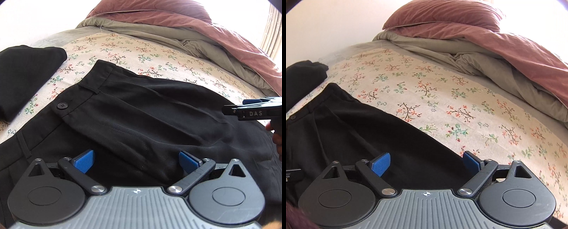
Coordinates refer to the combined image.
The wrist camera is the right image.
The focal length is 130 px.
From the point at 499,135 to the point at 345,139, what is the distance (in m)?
0.281

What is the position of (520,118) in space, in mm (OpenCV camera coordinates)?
(232, -7, 272)

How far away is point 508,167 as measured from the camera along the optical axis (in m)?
0.080

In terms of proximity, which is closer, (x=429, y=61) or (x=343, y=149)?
(x=343, y=149)

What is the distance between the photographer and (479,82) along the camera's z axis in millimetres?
374

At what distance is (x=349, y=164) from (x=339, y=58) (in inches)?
21.88

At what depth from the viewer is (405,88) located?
31.1cm

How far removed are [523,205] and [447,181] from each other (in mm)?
128

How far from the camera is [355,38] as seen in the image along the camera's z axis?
1.008 m

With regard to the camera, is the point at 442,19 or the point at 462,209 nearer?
the point at 462,209

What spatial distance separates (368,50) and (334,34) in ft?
2.709

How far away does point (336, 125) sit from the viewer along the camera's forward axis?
0.200 m

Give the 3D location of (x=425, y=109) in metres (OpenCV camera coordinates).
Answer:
(-0.004, -0.024, 0.264)

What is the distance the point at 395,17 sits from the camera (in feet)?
1.869

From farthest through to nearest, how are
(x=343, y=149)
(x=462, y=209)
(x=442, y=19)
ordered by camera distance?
(x=442, y=19), (x=343, y=149), (x=462, y=209)

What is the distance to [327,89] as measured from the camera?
0.849 ft

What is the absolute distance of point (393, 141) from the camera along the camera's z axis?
0.191 m

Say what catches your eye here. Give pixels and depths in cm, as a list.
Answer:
- pink pillow (444,15): 42.4 cm
